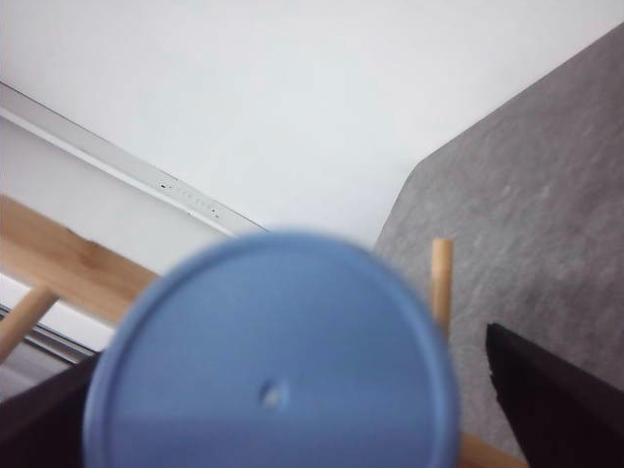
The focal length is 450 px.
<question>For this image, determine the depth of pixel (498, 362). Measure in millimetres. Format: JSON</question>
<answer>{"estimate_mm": 100}</answer>
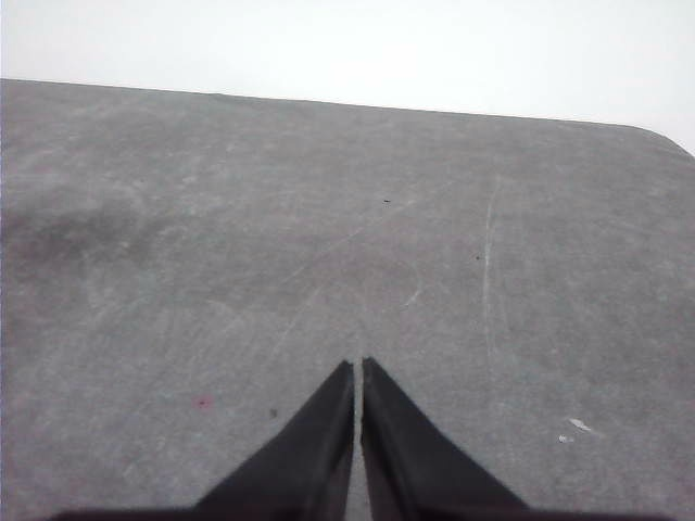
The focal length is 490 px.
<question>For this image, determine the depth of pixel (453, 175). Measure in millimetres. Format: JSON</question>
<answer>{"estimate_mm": 517}</answer>
